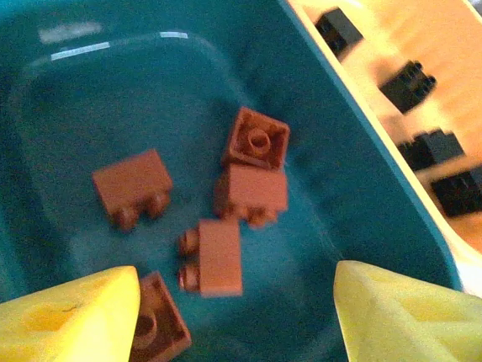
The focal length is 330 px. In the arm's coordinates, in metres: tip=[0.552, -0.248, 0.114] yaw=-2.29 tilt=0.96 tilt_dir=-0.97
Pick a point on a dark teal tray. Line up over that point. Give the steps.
Dark teal tray: at (10, 126)
Where the gripper would land: (192, 296)
Error right in the image ≈ -0.095 m
Error up in the image ≈ 0.079 m
Image right, in the arm's axes = (cos(yaw), sin(yaw)) = (cos(-2.29), sin(-2.29)) = (-0.659, -0.752)
Image up, in the arm's axes = (-sin(yaw), cos(yaw)) = (0.752, -0.659)
Move = error right · image right + error up · image up = -0.095 · (-0.659, -0.752) + 0.079 · (0.752, -0.659) = (0.122, 0.019) m
New position = tip + move = (0.552, -0.248) + (0.122, 0.019) = (0.674, -0.229) m
Distance to move = √(0.122² + 0.019²) = 0.123 m
Lined up to begin with (within 0.02 m)? 0.123 ≥ 0.02, so no
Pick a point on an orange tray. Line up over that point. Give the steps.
Orange tray: at (386, 52)
Where the gripper would land: (192, 296)
Error right in the image ≈ 0.171 m
Error up in the image ≈ 0.207 m
Image right, in the arm's axes = (cos(yaw), sin(yaw)) = (cos(-2.29), sin(-2.29)) = (-0.659, -0.752)
Image up, in the arm's axes = (-sin(yaw), cos(yaw)) = (0.752, -0.659)
Move = error right · image right + error up · image up = 0.171 · (-0.659, -0.752) + 0.207 · (0.752, -0.659) = (0.043, -0.265) m
New position = tip + move = (0.552, -0.248) + (0.043, -0.265) = (0.595, -0.513) m
Distance to move = √(0.043² + (-0.265)²) = 0.268 m
Lined up to begin with (within 0.02 m)? 0.268 ≥ 0.02, so no
